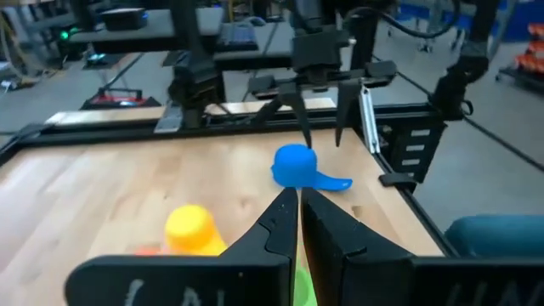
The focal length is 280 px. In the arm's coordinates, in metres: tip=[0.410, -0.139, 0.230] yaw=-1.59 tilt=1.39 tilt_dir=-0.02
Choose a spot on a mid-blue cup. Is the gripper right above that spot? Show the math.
Mid-blue cup: at (296, 164)
Where the gripper would land: below the picture
Gap right in the picture ≈ 0.025 m
Gap up in the picture ≈ 0.295 m
Picture right, in the arm's axes = (cos(yaw), sin(yaw)) = (cos(-1.59), sin(-1.59)) = (-0.019, -1.000)
Picture up, in the arm's axes = (-sin(yaw), cos(yaw)) = (1.000, -0.019)
Move = gap right · picture right + gap up · picture up = 0.025 · (-0.019, -1.000) + 0.295 · (1.000, -0.019) = (0.295, -0.031) m
Target = tip + move = (0.410, -0.139) + (0.295, -0.031) = (0.705, -0.170) m
Length of the move = √(0.295² + (-0.031)²) = 0.297 m
Lined up (within 0.02 m)? 0.297 ≥ 0.02, so no
